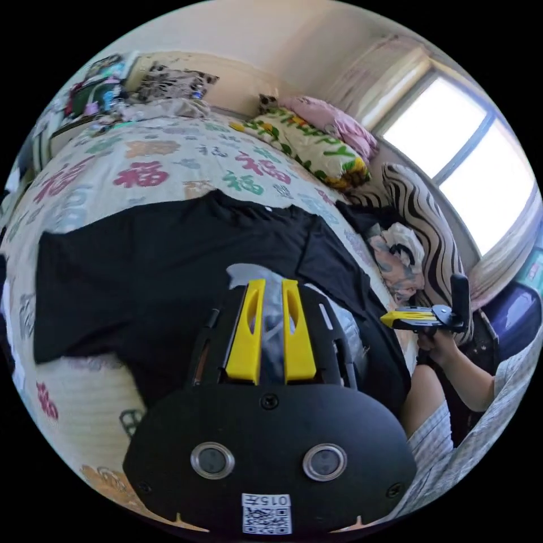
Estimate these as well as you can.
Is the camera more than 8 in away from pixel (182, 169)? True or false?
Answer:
true
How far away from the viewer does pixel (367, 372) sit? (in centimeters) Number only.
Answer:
26.3
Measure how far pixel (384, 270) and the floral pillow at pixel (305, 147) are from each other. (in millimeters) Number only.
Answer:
861
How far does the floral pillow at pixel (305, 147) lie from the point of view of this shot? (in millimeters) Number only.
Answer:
793
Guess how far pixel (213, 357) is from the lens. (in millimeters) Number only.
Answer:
65
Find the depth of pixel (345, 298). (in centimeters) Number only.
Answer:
32.6
